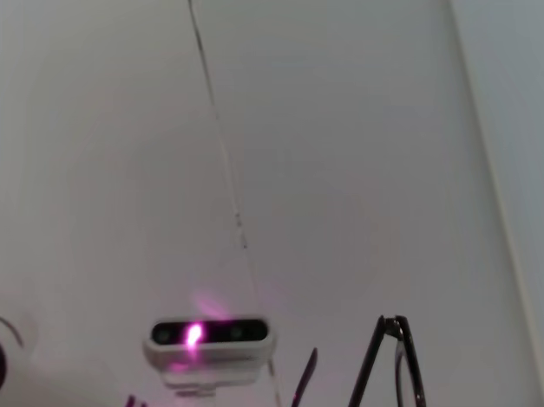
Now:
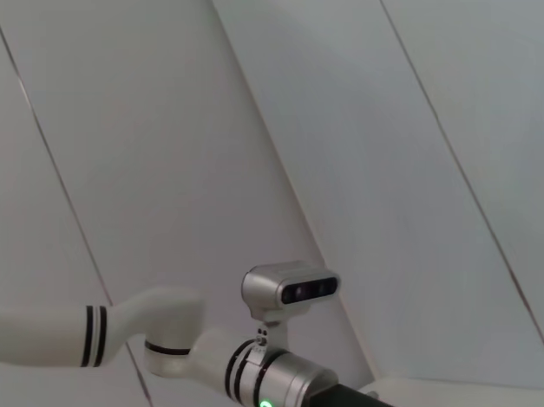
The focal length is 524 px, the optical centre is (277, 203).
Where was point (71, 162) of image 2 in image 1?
[230, 102]
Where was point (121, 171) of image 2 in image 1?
[282, 119]
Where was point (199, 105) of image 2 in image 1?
[389, 49]
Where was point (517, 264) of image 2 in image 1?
out of view
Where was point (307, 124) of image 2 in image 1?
[530, 93]
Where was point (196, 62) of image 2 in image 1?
out of view
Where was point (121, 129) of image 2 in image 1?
[289, 69]
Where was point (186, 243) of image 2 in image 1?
[340, 216]
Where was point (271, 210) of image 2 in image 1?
[452, 194]
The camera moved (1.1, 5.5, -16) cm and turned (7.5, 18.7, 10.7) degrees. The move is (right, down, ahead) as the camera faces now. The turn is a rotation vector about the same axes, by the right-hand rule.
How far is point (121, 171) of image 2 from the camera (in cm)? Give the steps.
In image 1: (282, 119)
Lens distortion: small
With the camera's turn undone = (282, 119) rotated by (-7.5, -18.7, -10.7) degrees = (97, 203)
Shift in y = 203 - 171 = 32 px
Pixels from centre = 203 - 203 = 0 px
Depth = (focal length × move down - pixels from centre × move ahead) / shift = (524 × 5.5 - 0 × (-16)) / 32 = (2882 - 0) / 32 = 2882 / 32 = 90.1 cm
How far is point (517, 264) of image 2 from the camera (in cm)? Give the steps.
In image 1: out of view, so can't triangulate
Depth ≈ 62.7 cm
